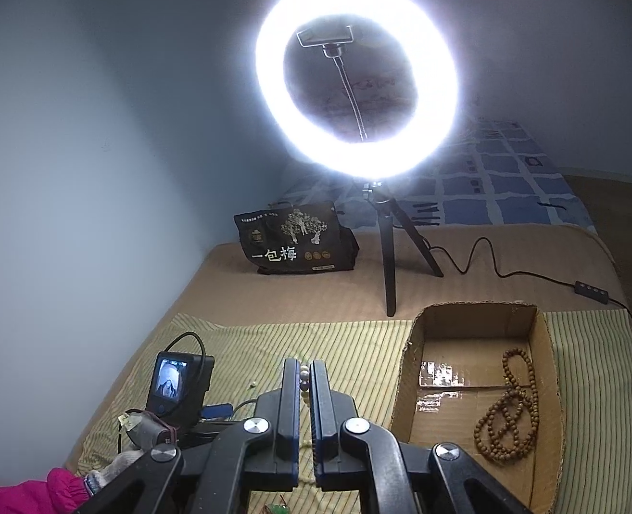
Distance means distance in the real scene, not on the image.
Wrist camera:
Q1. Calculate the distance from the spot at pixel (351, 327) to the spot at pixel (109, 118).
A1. 71.4cm

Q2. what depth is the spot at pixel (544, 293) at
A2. 33.5cm

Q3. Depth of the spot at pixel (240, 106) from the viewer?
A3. 94.9cm

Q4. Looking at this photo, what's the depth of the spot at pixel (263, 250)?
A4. 59.9cm

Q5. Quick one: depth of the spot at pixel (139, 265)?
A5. 61.2cm

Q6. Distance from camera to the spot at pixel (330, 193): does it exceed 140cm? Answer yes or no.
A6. No

